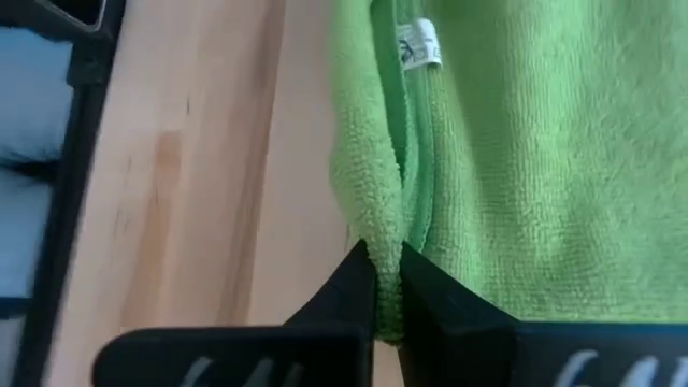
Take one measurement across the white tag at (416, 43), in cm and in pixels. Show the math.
Real size ≈ 1.6 cm
Opposite edges: (399, 46), (438, 40)
Size in pixels = √((438 - 399)² + (46 - 40)²) = 39 px
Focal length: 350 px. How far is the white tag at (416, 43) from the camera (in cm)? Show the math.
Depth = focal length · real size / size in pixels = 350 · 1.6 / 39 = 14.4 cm
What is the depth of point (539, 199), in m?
0.12
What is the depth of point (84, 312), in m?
0.17
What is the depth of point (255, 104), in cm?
16.2
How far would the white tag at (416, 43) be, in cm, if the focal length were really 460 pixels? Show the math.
Depth = focal length · real size / size in pixels = 460 · 1.6 / 39 = 18.9 cm
